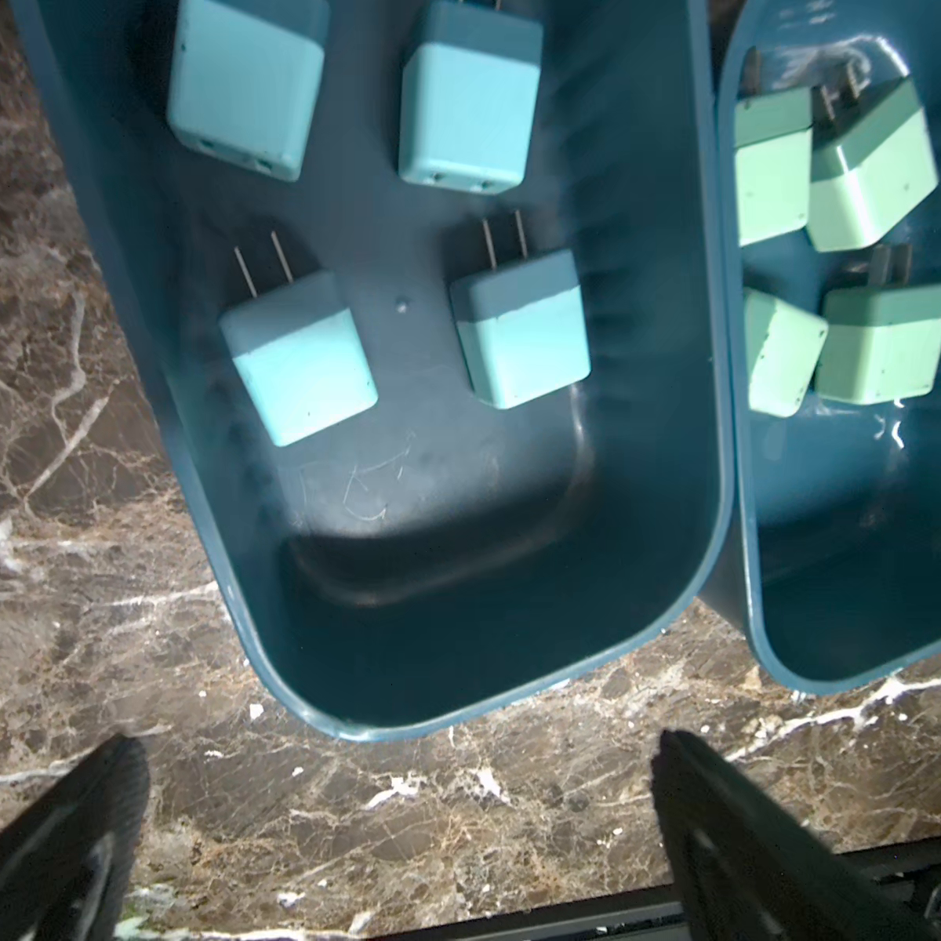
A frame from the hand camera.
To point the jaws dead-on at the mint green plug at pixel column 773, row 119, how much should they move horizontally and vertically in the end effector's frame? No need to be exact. right by 136 mm and up by 105 mm
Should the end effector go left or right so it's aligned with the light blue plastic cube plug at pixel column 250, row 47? left
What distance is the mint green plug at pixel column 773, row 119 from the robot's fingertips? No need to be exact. approximately 233 mm
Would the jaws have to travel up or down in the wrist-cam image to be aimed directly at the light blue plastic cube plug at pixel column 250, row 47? up
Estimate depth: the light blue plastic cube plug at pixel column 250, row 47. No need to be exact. approximately 149 mm
